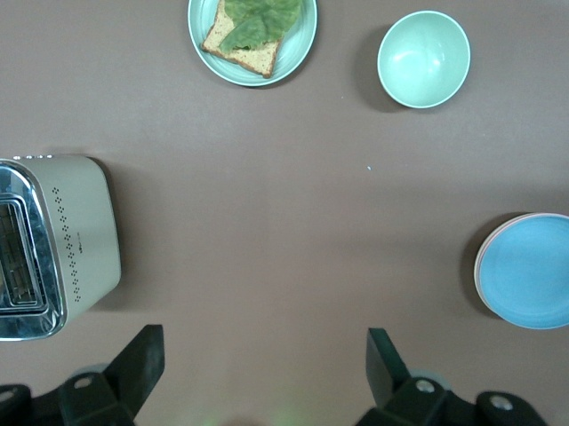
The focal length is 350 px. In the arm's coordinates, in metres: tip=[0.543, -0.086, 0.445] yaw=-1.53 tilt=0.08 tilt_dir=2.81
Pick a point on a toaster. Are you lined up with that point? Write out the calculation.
Toaster: at (60, 259)
Going straight down, the gripper lands at: (289, 211)
Offset right in the picture ≈ -0.306 m
Offset up in the picture ≈ -0.039 m
Picture right, in the arm's axes = (cos(yaw), sin(yaw)) = (cos(-1.53), sin(-1.53)) = (0.041, -0.999)
Picture up, in the arm's axes = (-sin(yaw), cos(yaw)) = (0.999, 0.041)
Move = offset right × picture right + offset up × picture up = -0.306 × (0.041, -0.999) + (-0.039) × (0.999, 0.041) = (-0.052, 0.304) m
Goal = tip + move = (0.543, -0.086) + (-0.052, 0.304) = (0.491, 0.218) m
Length of the move = √((-0.052)² + 0.304²) = 0.308 m
Lined up (within 0.02 m)? 0.308 ≥ 0.02, so no
